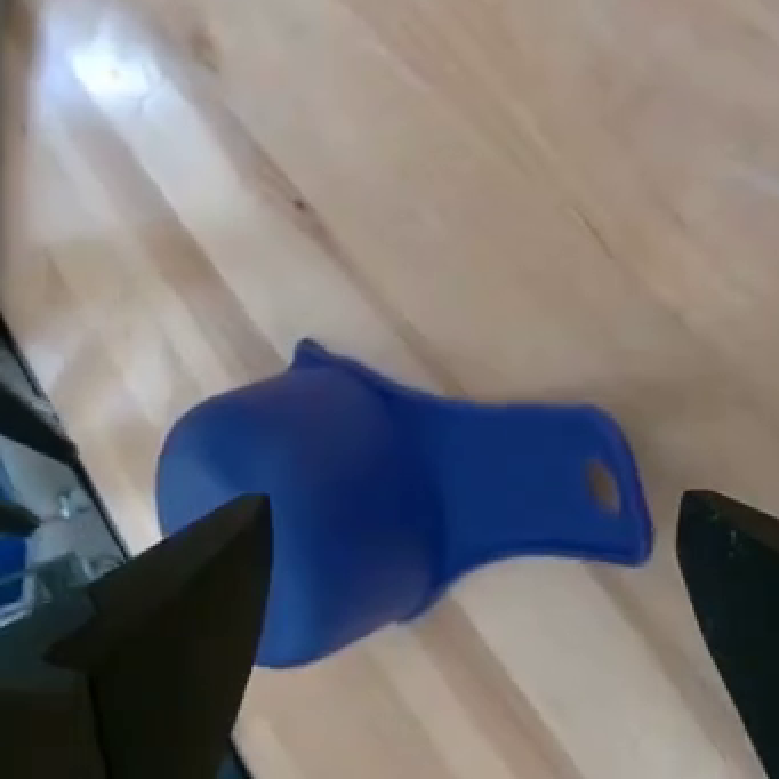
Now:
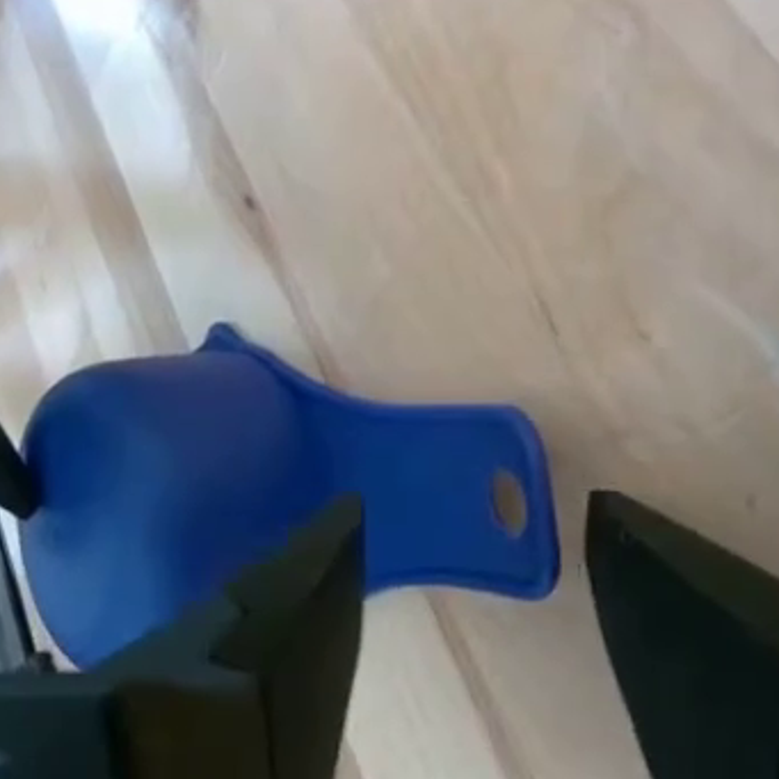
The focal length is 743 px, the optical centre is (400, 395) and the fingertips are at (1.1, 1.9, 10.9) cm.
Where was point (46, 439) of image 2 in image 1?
[169, 483]
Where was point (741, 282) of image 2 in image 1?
[758, 148]
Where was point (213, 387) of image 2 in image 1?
[310, 405]
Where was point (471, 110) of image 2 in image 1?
[479, 63]
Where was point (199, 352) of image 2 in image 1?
[292, 371]
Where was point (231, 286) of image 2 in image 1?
[303, 289]
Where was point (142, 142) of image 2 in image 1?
[189, 180]
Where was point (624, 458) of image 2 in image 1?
[690, 333]
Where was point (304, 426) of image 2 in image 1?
[400, 430]
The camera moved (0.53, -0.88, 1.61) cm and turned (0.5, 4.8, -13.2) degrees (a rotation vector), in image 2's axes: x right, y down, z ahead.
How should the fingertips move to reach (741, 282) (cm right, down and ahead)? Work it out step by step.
In image 1: (758, 148)
Lens distortion: small
With the camera's turn undone = (758, 148) rotated by (-0.5, -4.8, 13.2) degrees = (727, 242)
Parallax in y = 242 - 282 = -40 px
Pixels from centre = 242 - 395 = -153 px
Depth = (focal length * move down - pixels from centre * move ahead) / parallax = (743 * (-0.88) - (-153) * 1.61) / (-40) = (-653.84 - (-246.33)) / (-40) = -407.51 / (-40) = 10.2 cm
Right of the camera = (x - centre x) * depth / focal length = (741 - 400) * 10.2 / 743 = 4.7 cm
Down from the camera = (y - centre y) * depth / focal length = (282 - 395) * 10.2 / 743 = -1.6 cm
From the fingertips = (right, down, depth) - fingertips = (4.7, -1.6, 10.2) - (1.1, 1.9, 10.9) = (3.6, -3.5, -0.7) cm
Between the fingers? no
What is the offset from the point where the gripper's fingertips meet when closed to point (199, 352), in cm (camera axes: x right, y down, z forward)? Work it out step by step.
In image 1: (292, 371)
Lens distortion: small
With the camera's turn undone = (292, 371) rotated by (-0.5, -4.8, 13.2) degrees = (236, 346)
Parallax in x = 236 - 199 = 37 px
Pixels from centre = 236 - 400 = -164 px
Depth = (focal length * move right - pixels from centre * move ahead) / parallax = (743 * 0.53 - (-164) * 1.61) / 37 = (393.79 - (-264.04)) / 37 = 657.83 / 37 = 17.8 cm
Right of the camera = (x - centre x) * depth / focal length = (199 - 400) * 17.8 / 743 = -4.8 cm
Down from the camera = (y - centre y) * depth / focal length = (352 - 395) * 17.8 / 743 = -1.0 cm
From the fingertips = (right, down, depth) - fingertips = (-4.8, -1.0, 17.8) - (1.1, 1.9, 10.9) = (-5.9, -2.9, 6.9) cm
Between the fingers? no
